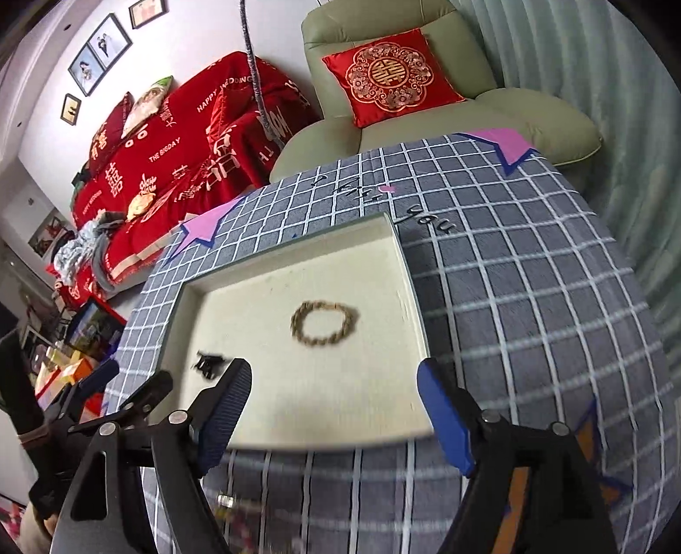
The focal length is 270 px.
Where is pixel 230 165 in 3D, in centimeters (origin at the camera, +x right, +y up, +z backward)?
(-38.3, 39.7, -83.3)

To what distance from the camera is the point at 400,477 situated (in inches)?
5.71

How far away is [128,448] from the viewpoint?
5.7cm

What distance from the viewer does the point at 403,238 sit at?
28.3 centimetres

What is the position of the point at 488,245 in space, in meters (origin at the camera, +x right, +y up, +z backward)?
(0.148, 0.034, -0.240)

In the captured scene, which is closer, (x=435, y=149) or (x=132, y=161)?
(x=435, y=149)

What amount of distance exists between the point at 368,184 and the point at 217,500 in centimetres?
42.4

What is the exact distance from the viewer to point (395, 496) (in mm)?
136

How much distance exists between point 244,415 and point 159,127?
1818 millimetres

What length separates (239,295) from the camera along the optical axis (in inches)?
12.45

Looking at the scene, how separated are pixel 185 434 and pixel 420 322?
0.529 ft

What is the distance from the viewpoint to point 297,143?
0.740m

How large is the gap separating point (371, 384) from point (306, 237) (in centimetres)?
16.9

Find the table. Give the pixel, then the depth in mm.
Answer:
[537, 301], 187 mm

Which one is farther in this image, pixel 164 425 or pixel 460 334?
pixel 460 334

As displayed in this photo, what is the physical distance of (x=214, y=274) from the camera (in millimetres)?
322

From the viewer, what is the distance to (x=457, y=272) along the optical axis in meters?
0.233

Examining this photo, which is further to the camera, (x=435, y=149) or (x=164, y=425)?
(x=435, y=149)
